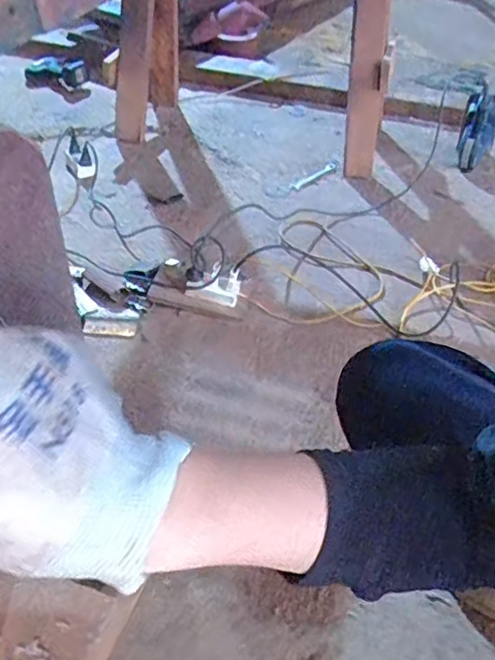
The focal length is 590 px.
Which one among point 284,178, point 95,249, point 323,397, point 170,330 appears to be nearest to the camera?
point 323,397

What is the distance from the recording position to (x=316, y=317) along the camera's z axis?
1190 mm

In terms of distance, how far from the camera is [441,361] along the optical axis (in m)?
0.61

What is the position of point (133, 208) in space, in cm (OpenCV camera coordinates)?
(-28.5, -30.3, 149.5)

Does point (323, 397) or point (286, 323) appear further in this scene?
point (286, 323)

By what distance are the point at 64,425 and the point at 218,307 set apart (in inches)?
39.25

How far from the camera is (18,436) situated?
0.570 feet

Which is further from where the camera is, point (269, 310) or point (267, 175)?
point (267, 175)

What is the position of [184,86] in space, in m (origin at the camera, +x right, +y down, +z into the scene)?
(-0.218, -0.847, 2.085)

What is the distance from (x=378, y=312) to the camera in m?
1.23

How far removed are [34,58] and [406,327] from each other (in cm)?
178.1

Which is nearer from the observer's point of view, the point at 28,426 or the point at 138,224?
the point at 28,426

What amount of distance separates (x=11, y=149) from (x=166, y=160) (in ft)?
5.01

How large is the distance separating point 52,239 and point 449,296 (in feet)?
3.64

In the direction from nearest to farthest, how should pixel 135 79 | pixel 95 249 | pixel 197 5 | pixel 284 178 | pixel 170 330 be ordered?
pixel 170 330 < pixel 95 249 < pixel 284 178 < pixel 135 79 < pixel 197 5

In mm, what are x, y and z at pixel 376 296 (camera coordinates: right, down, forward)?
(275, -72, 1251)

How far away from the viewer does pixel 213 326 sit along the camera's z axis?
45.55 inches

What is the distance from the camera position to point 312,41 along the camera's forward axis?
2.48 metres

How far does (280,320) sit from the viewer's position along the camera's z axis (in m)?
1.19

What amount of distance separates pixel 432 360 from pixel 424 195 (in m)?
1.07

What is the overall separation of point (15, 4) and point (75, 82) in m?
2.01

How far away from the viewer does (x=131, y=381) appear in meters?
1.08

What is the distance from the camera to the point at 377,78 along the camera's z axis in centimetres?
147.7
